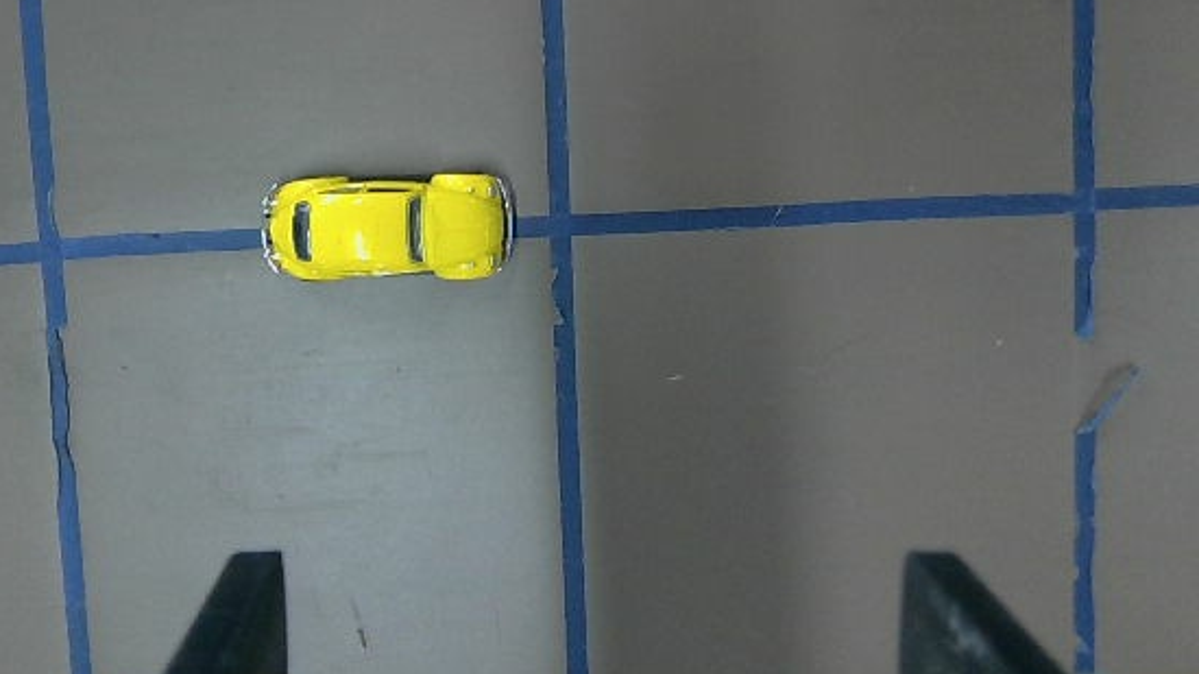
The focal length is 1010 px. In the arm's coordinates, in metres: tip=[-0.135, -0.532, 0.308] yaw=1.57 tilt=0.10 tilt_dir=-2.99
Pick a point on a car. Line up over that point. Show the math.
Car: pixel (445, 225)
Spot straight below the gripper: (550, 323)
Gap right in the picture ~ -0.045 m
Gap up in the picture ~ 0.048 m
Picture right, in the arm's axes = (cos(yaw), sin(yaw)) = (cos(1.57), sin(1.57)) = (0.001, 1.000)
Picture up, in the arm's axes = (-sin(yaw), cos(yaw)) = (-1.000, 0.001)
Move = gap right * picture right + gap up * picture up = -0.045 * (0.001, 1.000) + 0.048 * (-1.000, 0.001) = (-0.048, -0.045) m
Goal = tip + move = (-0.135, -0.532) + (-0.048, -0.045) = (-0.183, -0.577) m
Distance to move = sqrt((-0.048)**2 + (-0.045)**2) = 0.066 m
Lined up before moving (within 0.02 m)? 0.066 >= 0.02, so no
